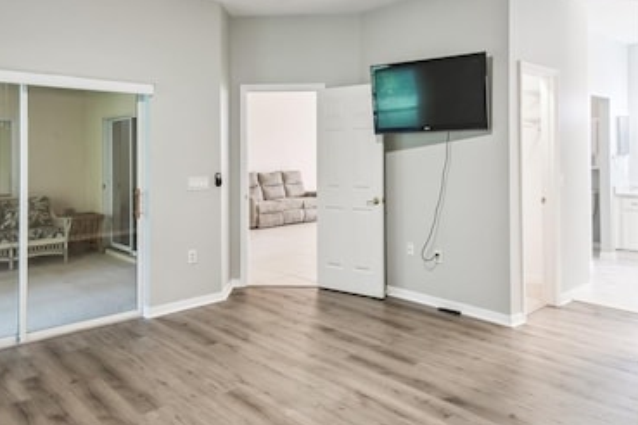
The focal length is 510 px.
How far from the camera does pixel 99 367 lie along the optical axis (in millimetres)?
3439

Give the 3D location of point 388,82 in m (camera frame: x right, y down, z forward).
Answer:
(0.64, -1.23, 4.67)

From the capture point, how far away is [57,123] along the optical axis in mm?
3932

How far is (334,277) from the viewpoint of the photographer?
5334 mm

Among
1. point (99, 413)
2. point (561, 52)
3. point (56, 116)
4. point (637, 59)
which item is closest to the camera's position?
point (99, 413)

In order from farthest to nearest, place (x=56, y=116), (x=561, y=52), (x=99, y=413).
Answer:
(x=561, y=52), (x=56, y=116), (x=99, y=413)

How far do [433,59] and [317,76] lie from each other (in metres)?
1.37

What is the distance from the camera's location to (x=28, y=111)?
3744 millimetres

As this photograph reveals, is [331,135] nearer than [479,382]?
No

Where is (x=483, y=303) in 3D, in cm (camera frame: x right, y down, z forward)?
(138, 75, 440)

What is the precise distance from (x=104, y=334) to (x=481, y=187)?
3.28m

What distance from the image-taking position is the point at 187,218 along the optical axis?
4.69m

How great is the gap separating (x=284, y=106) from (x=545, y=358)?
8.60m

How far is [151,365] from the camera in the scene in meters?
3.47

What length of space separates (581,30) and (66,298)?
5.35m

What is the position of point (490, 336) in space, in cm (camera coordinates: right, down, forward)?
(130, 92, 400)

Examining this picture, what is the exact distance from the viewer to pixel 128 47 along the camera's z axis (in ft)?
13.7

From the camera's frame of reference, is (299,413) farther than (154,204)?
No

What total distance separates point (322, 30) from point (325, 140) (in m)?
1.18

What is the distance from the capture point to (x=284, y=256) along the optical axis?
7119 mm

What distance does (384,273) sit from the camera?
511 centimetres

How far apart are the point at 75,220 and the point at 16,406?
166cm

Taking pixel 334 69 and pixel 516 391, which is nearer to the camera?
pixel 516 391
